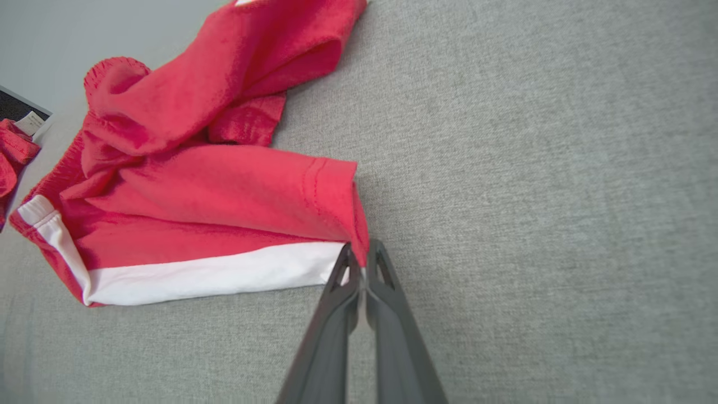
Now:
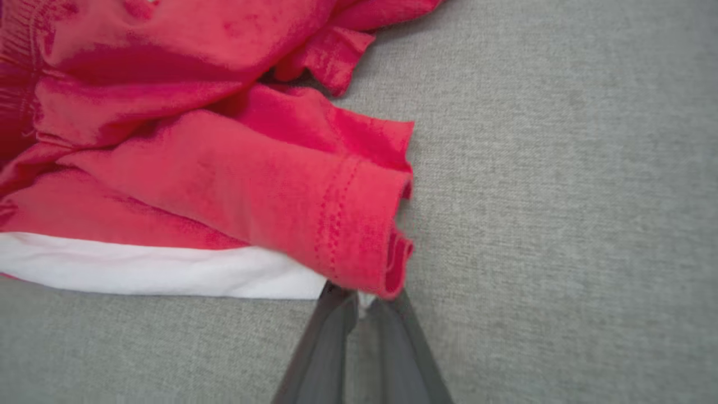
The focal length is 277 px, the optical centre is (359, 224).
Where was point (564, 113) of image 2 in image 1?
[423, 121]
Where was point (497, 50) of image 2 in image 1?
[371, 77]
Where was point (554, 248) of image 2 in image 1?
[425, 235]
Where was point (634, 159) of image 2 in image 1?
[478, 145]
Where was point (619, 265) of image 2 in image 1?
[472, 236]
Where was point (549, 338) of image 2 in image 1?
[430, 304]
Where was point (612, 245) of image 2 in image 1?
[466, 222]
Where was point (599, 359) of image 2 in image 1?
[466, 312]
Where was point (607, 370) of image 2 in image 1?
[473, 318]
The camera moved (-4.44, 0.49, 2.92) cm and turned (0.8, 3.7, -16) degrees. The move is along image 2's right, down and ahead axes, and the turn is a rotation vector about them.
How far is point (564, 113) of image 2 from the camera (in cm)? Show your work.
Match in image 1: (423, 121)
Lens distortion: small
Without the rotation = (423, 121) rotated by (-0.8, -3.7, 16) degrees = (429, 146)
Shift in x = 429 − 564 = -135 px
Pixels from centre = 429 − 359 = 70 px
Depth = (focal length × move right − pixels from centre × move ahead) / shift = (277 × (-4.44) − 70 × 2.92) / (-135) = (-1229.88 − 204.4) / (-135) = -1434.28 / (-135) = 10.6 cm
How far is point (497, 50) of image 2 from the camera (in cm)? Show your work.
Match in image 1: (371, 77)
Lens distortion: small
Without the rotation = (371, 77) rotated by (-0.8, -3.7, 16) degrees = (392, 89)
Shift in x = 392 − 497 = -105 px
Pixels from centre = 392 − 359 = 33 px
Depth = (focal length × move right − pixels from centre × move ahead) / shift = (277 × (-4.44) − 33 × 2.92) / (-105) = (-1229.88 − 96.36) / (-105) = -1326.24 / (-105) = 12.6 cm
